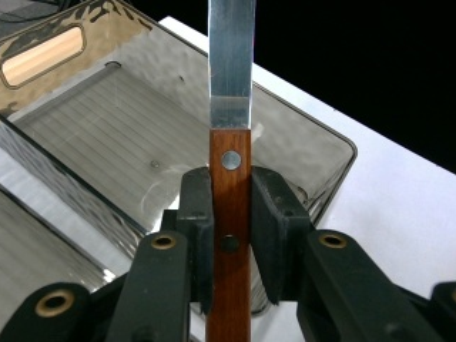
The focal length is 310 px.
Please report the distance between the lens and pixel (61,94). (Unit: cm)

about 29.9 cm

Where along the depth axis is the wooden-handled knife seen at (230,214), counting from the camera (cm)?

about 9.2 cm

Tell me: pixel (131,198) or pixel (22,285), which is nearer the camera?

pixel (22,285)

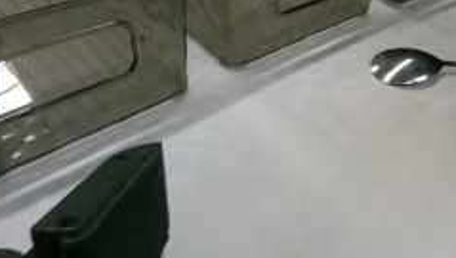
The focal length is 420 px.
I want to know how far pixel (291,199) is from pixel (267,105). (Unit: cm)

about 7.0 cm

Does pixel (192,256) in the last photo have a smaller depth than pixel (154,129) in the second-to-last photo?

yes

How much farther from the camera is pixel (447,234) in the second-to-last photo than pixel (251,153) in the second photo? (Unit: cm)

8.4 cm

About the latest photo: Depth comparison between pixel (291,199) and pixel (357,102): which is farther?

pixel (357,102)

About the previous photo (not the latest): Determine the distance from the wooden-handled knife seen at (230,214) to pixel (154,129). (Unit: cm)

about 22.9 cm

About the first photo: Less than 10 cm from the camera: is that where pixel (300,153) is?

no

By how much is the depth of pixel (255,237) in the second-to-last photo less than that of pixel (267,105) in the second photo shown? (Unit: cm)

16.7 cm

